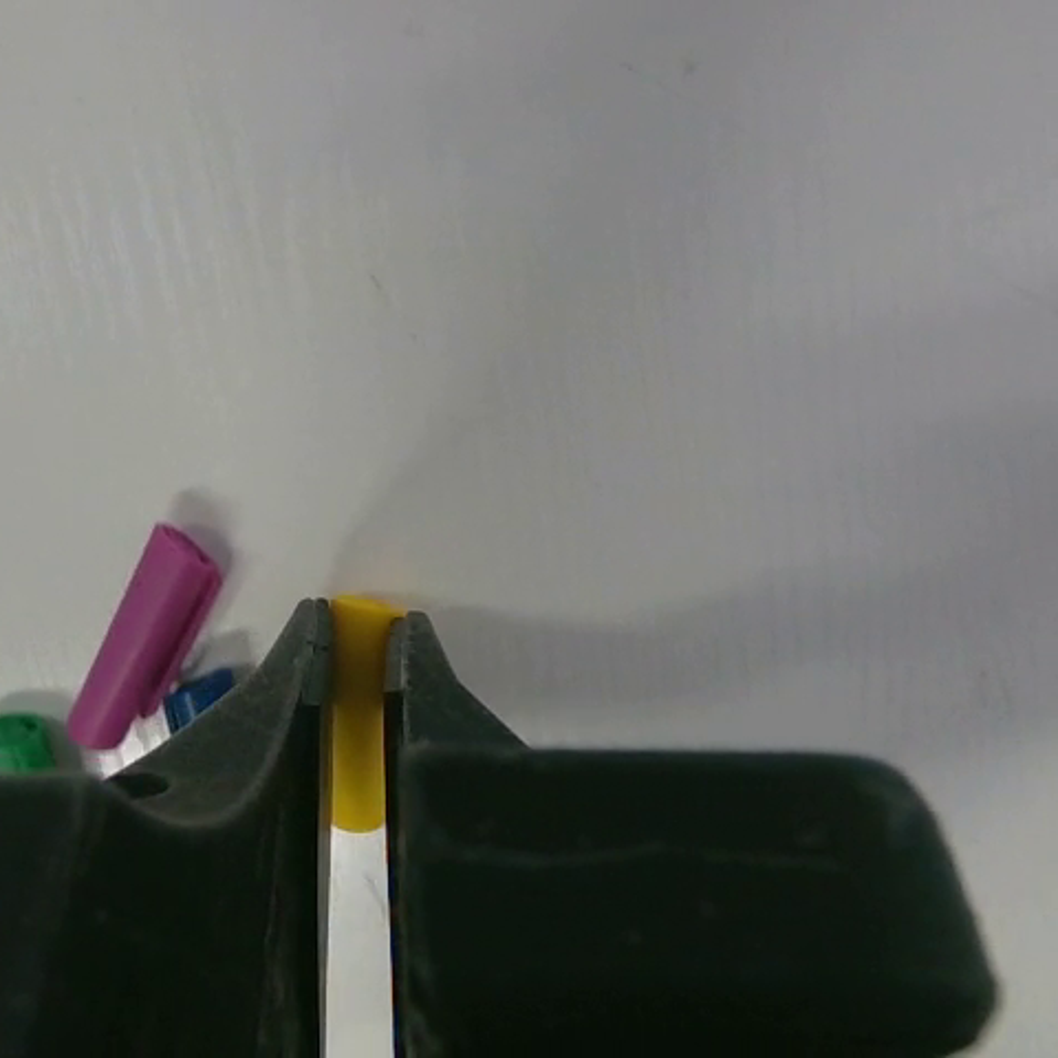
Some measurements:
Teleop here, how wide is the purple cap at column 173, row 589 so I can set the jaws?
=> 0.5 in.
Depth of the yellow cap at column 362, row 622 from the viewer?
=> 5.8 in.
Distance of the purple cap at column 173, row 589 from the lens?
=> 5.8 in.
